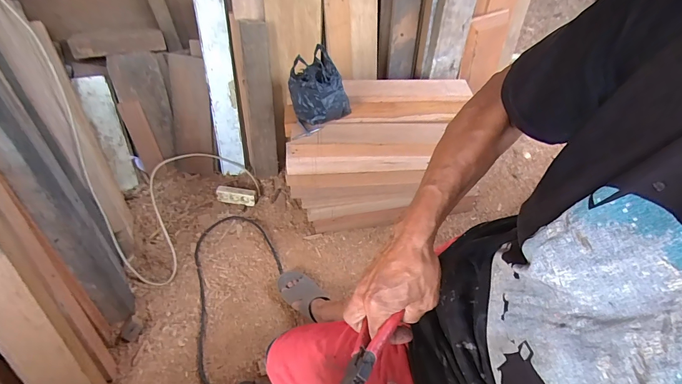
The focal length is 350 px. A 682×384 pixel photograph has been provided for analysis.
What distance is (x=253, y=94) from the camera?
1.287 meters

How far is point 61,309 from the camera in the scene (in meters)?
0.907

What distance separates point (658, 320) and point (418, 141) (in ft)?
3.080

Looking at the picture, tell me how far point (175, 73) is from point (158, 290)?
0.785 metres

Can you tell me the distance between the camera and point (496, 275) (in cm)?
39.2

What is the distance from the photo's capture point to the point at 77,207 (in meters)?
1.007

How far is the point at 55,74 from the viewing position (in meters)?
1.078

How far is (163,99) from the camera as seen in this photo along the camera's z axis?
1354 mm

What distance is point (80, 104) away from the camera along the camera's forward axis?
3.935 ft

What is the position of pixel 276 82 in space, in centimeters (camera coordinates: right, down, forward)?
(-23.8, -40.1, 128.0)

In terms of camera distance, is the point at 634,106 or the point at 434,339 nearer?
the point at 634,106

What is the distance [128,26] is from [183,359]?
113.2cm

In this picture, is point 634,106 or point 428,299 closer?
point 634,106

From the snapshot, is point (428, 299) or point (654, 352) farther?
point (428, 299)

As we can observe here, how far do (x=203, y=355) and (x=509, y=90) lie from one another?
1128 millimetres

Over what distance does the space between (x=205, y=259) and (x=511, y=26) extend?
1.470m

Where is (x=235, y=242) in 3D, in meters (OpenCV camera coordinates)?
(-0.394, 0.187, 1.296)

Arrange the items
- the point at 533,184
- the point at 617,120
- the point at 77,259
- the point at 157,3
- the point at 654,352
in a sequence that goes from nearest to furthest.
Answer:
the point at 654,352, the point at 617,120, the point at 77,259, the point at 157,3, the point at 533,184

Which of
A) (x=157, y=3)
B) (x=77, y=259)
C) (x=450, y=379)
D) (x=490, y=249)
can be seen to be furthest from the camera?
(x=157, y=3)

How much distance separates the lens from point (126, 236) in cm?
123.9

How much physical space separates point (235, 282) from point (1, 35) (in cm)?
93.0

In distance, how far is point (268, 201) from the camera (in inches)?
55.96

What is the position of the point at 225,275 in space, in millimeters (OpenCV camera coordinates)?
(-405, 291, 1217)
